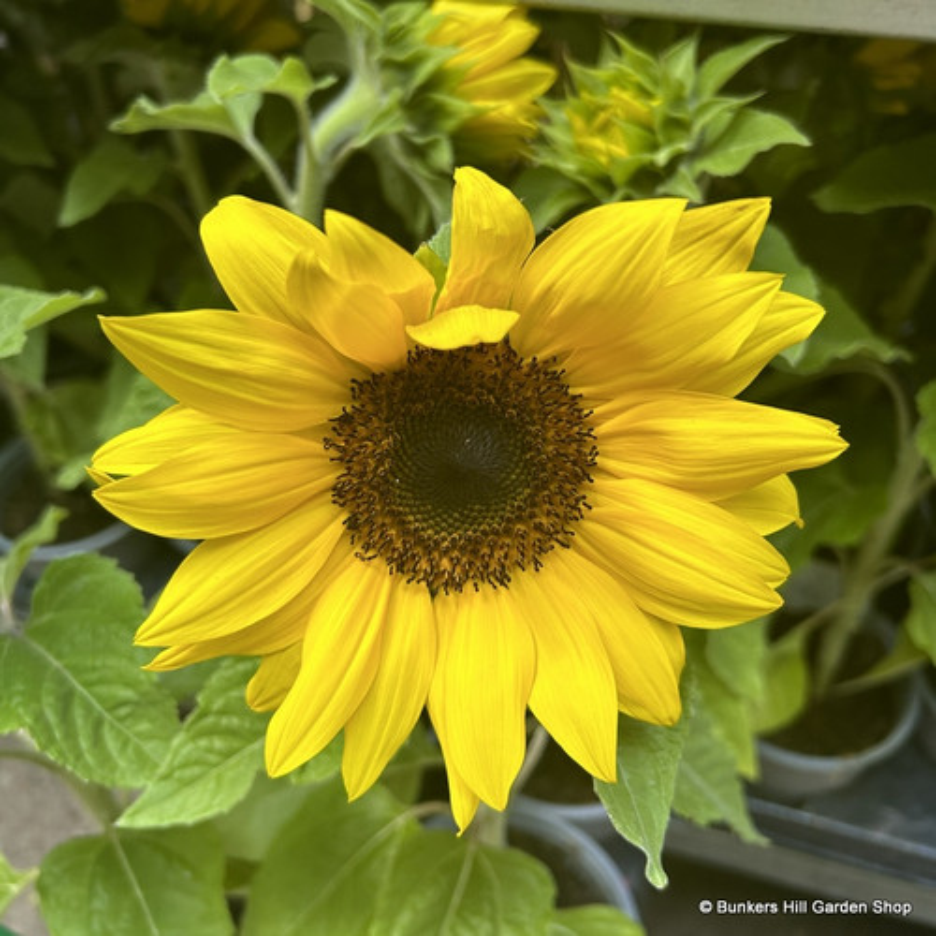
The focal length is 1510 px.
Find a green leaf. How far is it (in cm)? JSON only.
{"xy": [206, 757], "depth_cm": 33.7}
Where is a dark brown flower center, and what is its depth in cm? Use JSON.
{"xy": [463, 465], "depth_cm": 33.8}
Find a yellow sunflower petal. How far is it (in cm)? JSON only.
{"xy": [236, 367], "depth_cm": 28.5}
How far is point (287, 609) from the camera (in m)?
0.309
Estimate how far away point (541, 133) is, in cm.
35.1
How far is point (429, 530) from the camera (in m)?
0.337
